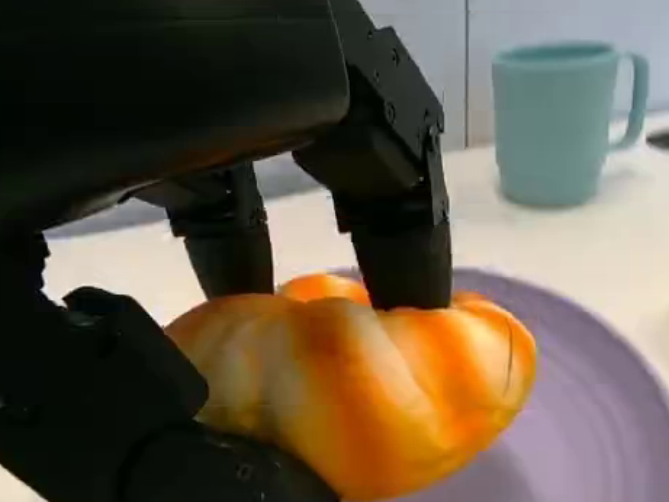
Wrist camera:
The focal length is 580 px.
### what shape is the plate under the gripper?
The plate is round.

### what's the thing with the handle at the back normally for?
holding drinks

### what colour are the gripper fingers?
black

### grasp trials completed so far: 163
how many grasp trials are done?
163 trials

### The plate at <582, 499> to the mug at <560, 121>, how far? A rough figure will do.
Approximately 23 centimetres

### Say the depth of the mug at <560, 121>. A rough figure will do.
Approximately 34 centimetres

